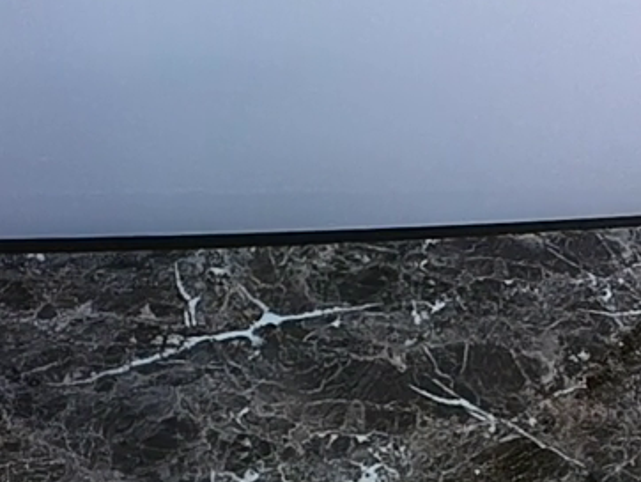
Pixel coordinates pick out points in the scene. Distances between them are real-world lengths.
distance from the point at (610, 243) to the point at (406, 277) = 298 mm
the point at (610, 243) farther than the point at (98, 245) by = 160 mm
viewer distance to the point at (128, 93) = 460 mm
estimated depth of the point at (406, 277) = 585 mm
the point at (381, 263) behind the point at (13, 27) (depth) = 202 mm
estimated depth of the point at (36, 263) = 499 mm
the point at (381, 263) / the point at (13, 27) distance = 393 mm
